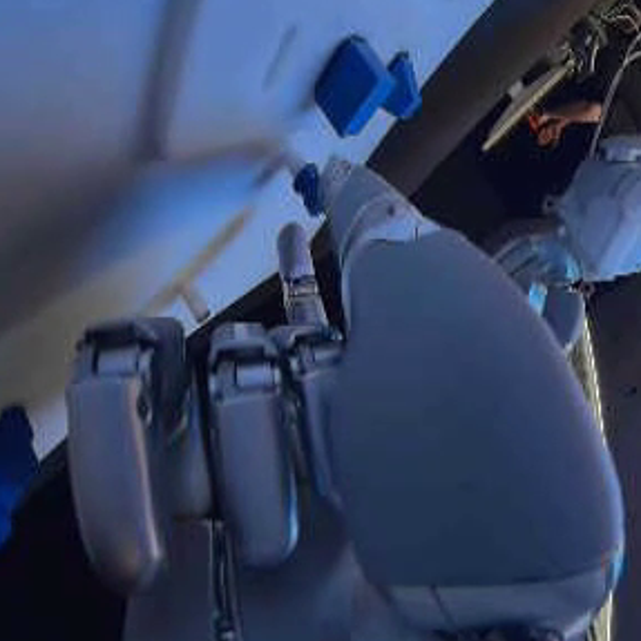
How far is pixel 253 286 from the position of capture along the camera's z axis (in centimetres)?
27.1

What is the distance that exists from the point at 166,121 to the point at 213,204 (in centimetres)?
5.7

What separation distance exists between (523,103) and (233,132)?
1.609 m

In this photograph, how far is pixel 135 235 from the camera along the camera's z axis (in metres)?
0.094

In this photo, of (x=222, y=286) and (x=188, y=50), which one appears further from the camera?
(x=222, y=286)

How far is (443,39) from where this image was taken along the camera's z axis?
122 mm

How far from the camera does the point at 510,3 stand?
12.7cm

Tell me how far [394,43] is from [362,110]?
4.0 centimetres

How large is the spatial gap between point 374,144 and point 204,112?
0.167 metres

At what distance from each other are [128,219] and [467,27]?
0.189 meters

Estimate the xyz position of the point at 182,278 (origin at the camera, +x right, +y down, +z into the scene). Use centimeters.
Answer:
(-7.2, -1.6, 14.8)

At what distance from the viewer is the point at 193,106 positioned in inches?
2.47

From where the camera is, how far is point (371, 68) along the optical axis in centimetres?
7.8

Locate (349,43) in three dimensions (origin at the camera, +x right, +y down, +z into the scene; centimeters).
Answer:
(0.6, -7.0, 7.8)

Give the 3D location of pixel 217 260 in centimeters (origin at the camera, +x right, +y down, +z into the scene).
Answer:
(-5.9, -2.6, 16.6)

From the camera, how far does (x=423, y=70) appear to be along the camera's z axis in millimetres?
142

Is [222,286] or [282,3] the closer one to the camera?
[282,3]

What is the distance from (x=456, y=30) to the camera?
0.403 ft

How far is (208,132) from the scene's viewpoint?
7.5 cm
